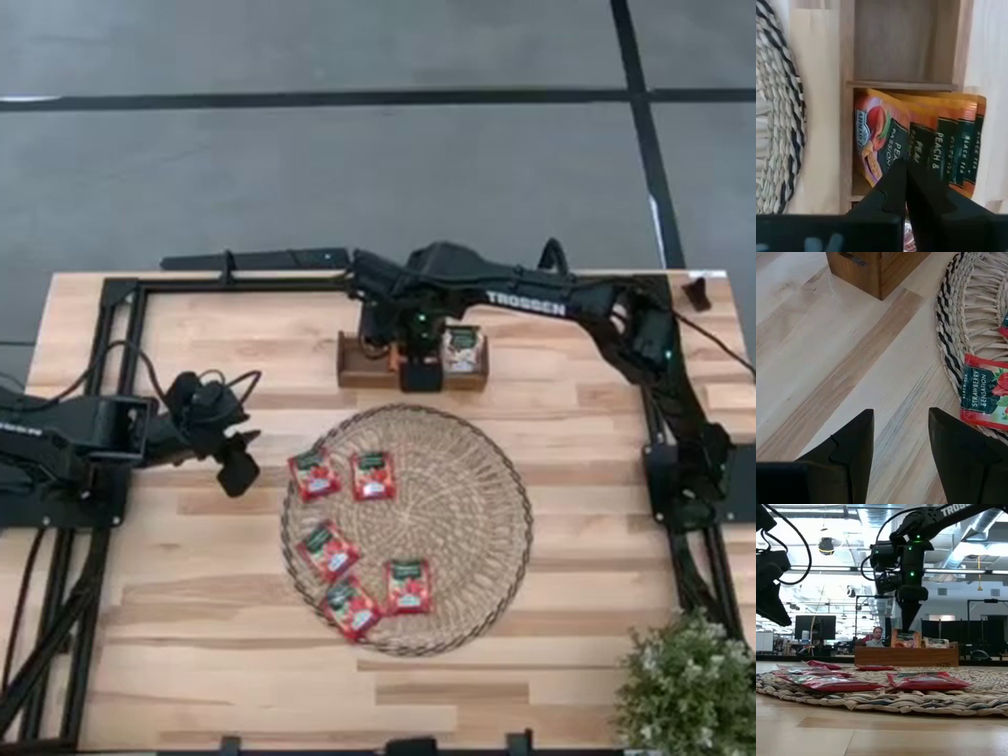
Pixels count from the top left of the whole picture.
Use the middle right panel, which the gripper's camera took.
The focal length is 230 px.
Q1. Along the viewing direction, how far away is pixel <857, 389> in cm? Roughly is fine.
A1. 20

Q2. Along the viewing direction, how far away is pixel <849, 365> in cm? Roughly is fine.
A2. 21

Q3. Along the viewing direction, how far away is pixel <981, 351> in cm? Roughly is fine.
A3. 21

